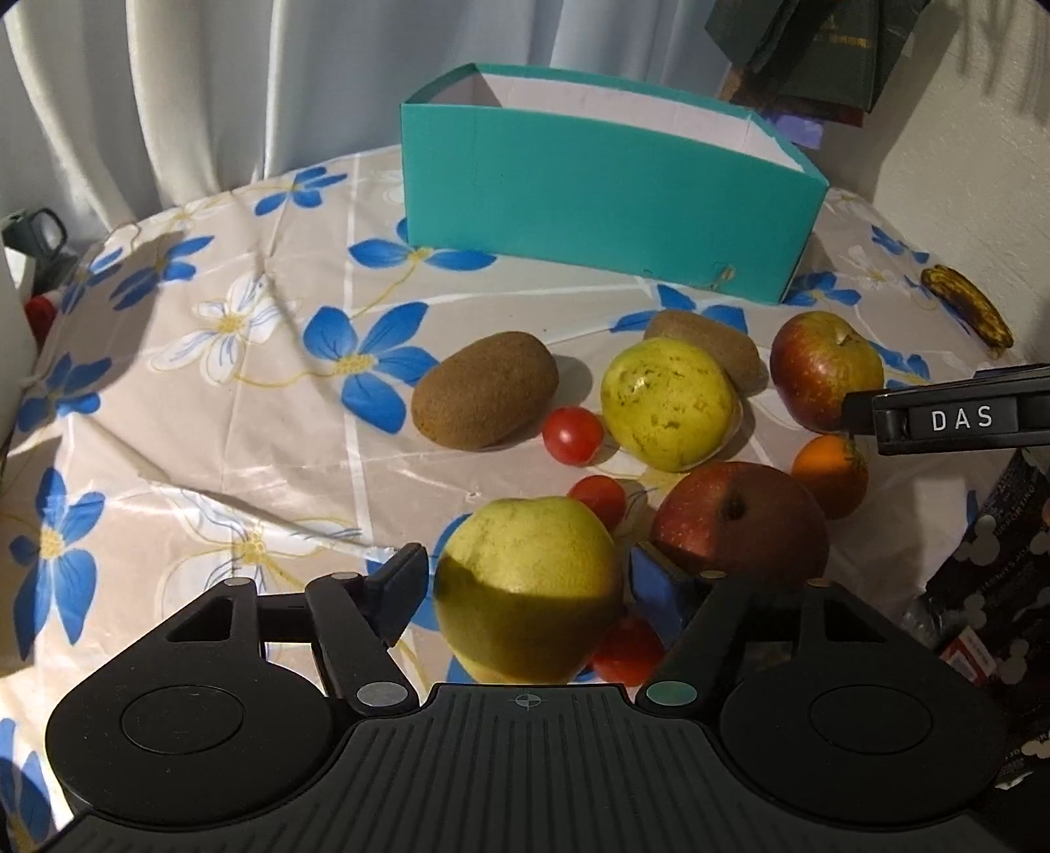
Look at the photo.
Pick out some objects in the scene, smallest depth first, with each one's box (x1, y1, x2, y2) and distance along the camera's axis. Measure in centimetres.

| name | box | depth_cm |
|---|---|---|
| yellow green fruit | [434, 497, 623, 684] | 12.1 |
| red apple | [650, 461, 829, 586] | 15.5 |
| yellow green fruit | [600, 337, 739, 472] | 18.8 |
| red cherry tomato | [568, 475, 627, 532] | 19.6 |
| small orange fruit | [791, 434, 869, 520] | 19.6 |
| brown kiwi | [411, 331, 558, 450] | 20.7 |
| red cherry tomato | [542, 407, 604, 467] | 21.3 |
| red apple | [770, 311, 884, 432] | 21.8 |
| brown kiwi | [644, 310, 767, 394] | 23.6 |
| teal cardboard box | [401, 64, 828, 303] | 27.3 |

